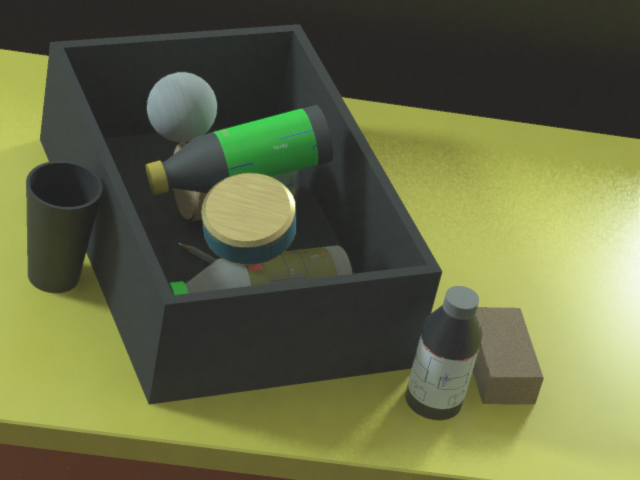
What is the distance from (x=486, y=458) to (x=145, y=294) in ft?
1.108

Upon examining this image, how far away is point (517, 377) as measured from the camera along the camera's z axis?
1.957 meters

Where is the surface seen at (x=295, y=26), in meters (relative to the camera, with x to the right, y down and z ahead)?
(-0.025, -0.215, 2.174)

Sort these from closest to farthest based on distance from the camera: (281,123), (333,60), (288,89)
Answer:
(281,123), (288,89), (333,60)

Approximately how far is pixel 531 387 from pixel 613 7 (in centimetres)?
57.8

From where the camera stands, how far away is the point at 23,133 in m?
2.162

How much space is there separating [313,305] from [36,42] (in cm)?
66.6

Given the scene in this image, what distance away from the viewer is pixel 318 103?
212.5 centimetres

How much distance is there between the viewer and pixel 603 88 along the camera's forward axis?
8.017 feet

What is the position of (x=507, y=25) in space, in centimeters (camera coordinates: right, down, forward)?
(20.8, -23.8, 238.9)

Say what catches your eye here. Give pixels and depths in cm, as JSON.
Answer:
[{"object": "box", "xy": [506, 358], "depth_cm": 197.3}, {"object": "ball", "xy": [181, 107], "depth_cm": 202.9}]

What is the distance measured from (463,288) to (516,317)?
14.0 cm

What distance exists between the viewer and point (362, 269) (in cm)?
206.4

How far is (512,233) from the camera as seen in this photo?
2172mm

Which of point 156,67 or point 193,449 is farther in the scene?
point 156,67

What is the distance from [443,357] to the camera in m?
1.898

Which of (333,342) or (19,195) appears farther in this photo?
(19,195)

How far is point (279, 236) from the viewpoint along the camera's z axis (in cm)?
193.5
